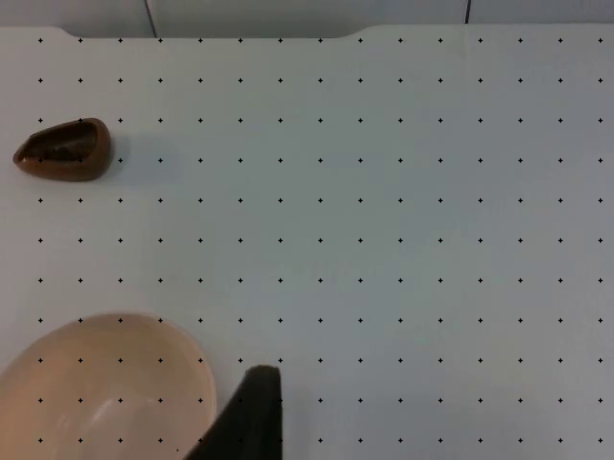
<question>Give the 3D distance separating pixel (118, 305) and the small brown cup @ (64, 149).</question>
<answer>Around 0.210 metres.</answer>
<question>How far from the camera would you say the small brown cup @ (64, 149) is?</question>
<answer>Roughly 0.602 metres from the viewpoint.</answer>
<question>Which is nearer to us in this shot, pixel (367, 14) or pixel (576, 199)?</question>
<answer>That would be pixel (576, 199).</answer>
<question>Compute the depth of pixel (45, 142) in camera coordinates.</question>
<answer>I'd say 0.596 metres.</answer>
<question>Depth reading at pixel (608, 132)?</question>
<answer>0.574 metres.</answer>
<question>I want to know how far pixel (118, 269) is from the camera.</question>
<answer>Depth: 0.507 metres.</answer>
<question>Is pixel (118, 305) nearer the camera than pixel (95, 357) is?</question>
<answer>No</answer>
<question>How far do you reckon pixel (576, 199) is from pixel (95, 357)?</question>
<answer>roughly 0.419 metres</answer>
